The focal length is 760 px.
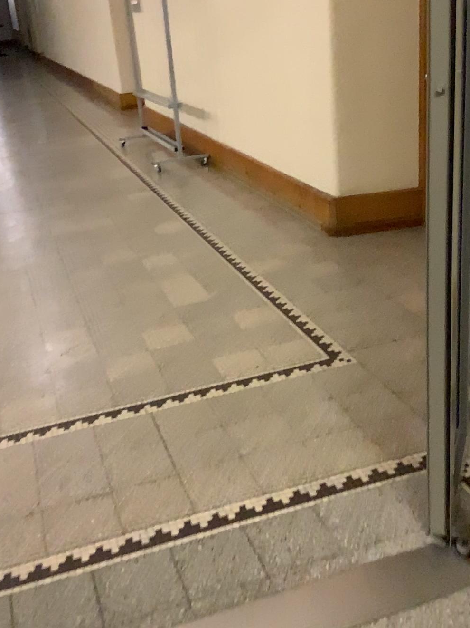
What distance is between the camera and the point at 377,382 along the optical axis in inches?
105

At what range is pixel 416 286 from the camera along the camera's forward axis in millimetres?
3448

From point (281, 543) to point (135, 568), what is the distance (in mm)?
373

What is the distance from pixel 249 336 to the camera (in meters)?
3.13

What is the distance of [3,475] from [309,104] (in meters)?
2.83

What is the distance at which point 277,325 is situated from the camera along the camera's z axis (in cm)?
320

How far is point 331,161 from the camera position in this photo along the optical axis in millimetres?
4141

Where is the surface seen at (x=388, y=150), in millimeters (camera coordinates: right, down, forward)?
(845, -899, 4153)

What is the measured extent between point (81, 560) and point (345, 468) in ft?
2.57

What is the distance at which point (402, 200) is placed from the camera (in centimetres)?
427

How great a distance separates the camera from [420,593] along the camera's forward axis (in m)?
1.76

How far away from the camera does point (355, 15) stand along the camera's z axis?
3851 millimetres

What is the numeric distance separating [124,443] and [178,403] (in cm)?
28

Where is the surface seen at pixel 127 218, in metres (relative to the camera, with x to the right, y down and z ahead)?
(-0.69, -0.62, 4.88)

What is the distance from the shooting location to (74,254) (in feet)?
14.2

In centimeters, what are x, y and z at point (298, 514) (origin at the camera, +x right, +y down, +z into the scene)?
(17, 54, 205)

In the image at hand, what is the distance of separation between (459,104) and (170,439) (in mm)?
1403

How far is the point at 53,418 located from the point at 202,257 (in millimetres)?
1651
